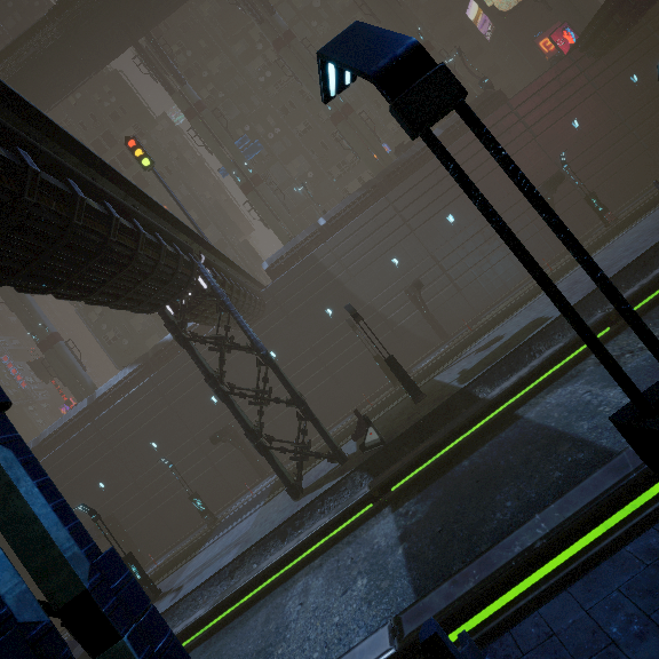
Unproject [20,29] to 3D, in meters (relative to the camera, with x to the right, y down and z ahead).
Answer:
(-35.06, -33.94, 43.00)

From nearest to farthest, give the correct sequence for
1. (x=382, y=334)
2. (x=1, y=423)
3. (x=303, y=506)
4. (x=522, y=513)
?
(x=1, y=423) < (x=522, y=513) < (x=303, y=506) < (x=382, y=334)

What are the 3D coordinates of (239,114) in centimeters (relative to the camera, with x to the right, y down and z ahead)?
(-975, -2323, 4079)

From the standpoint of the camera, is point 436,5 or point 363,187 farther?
point 436,5

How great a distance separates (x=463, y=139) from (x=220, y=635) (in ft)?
111

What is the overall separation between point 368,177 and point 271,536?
37.5m

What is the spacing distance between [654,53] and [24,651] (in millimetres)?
45266

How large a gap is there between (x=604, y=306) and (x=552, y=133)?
22.6 meters

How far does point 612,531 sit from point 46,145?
13.9m

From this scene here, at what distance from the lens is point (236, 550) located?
15.0 m

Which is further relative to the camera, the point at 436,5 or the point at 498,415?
the point at 436,5

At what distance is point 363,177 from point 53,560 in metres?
43.2

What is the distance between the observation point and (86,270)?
34.0ft

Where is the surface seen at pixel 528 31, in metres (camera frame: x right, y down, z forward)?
(21.29, -31.83, 40.43)

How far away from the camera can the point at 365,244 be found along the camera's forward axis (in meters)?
29.5

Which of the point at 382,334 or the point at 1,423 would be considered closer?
the point at 1,423

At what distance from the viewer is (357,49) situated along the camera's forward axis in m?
2.46

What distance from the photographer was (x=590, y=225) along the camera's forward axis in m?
28.9

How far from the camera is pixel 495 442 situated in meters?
11.0

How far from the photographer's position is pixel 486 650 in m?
4.20

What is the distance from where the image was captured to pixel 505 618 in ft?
17.9

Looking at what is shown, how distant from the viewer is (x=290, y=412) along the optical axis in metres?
29.0

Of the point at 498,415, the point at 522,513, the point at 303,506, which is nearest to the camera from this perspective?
the point at 522,513
